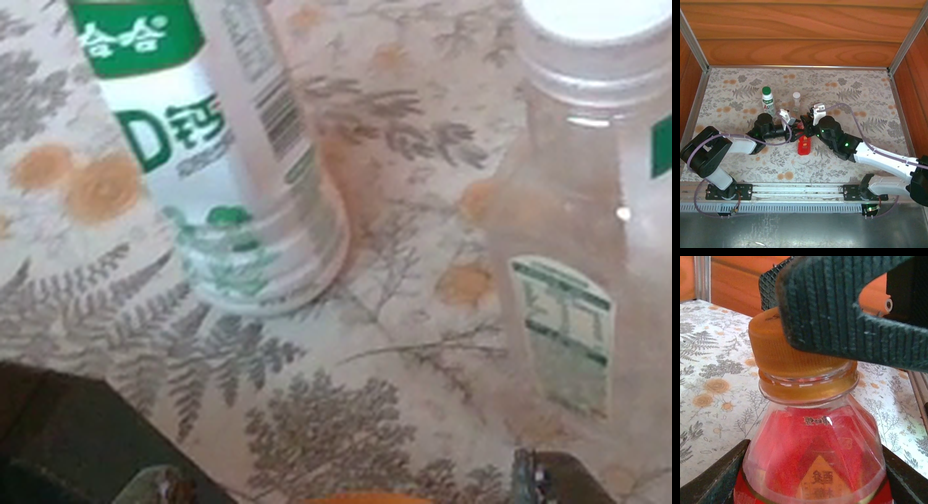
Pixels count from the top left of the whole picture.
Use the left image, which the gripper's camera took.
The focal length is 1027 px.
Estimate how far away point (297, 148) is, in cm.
34.6
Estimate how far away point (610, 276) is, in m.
0.26
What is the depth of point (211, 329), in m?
0.39
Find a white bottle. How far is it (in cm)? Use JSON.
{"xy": [193, 112], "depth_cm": 30.9}
